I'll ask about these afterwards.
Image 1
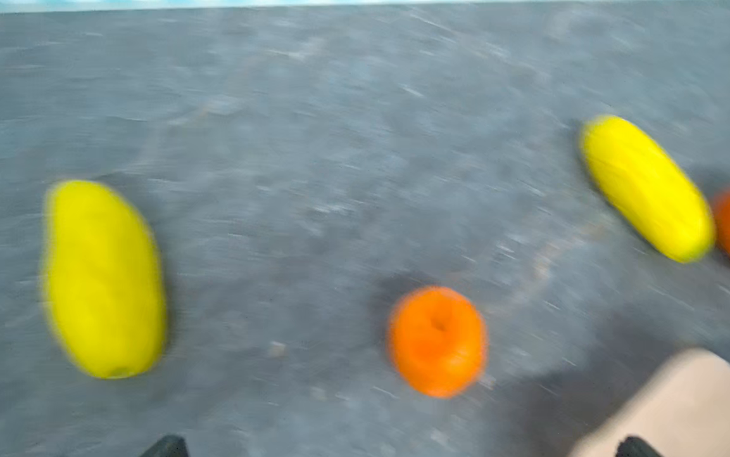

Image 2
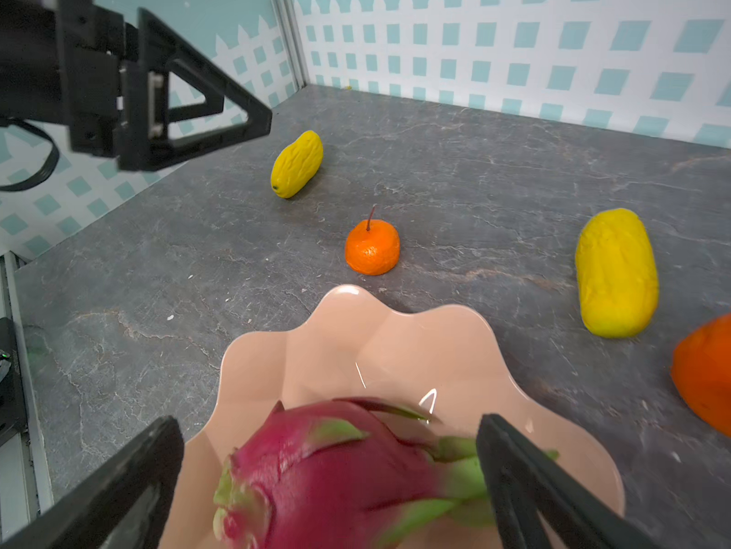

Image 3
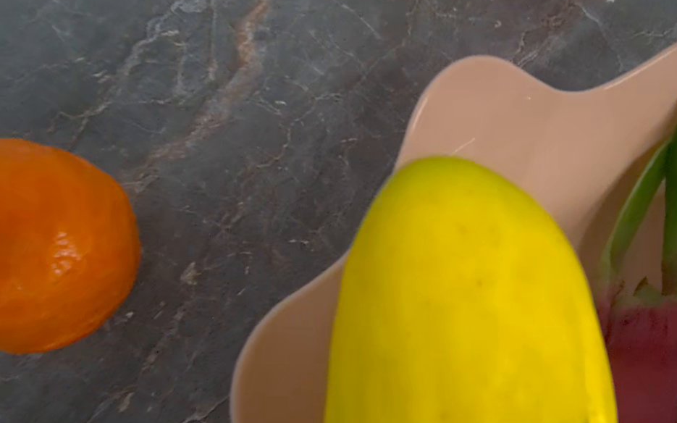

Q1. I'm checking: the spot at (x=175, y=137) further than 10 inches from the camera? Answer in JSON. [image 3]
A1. {"estimate": false}

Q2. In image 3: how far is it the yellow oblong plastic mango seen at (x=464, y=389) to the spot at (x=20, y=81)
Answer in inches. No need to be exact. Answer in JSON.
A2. {"estimate_in": 9}

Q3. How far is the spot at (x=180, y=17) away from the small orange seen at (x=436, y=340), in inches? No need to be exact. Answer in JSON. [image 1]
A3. {"estimate_in": 15}

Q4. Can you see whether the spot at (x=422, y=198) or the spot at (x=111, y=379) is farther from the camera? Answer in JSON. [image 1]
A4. {"estimate": "spot at (x=422, y=198)"}

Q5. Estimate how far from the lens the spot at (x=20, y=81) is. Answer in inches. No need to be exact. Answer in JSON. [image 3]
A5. {"estimate_in": 9}

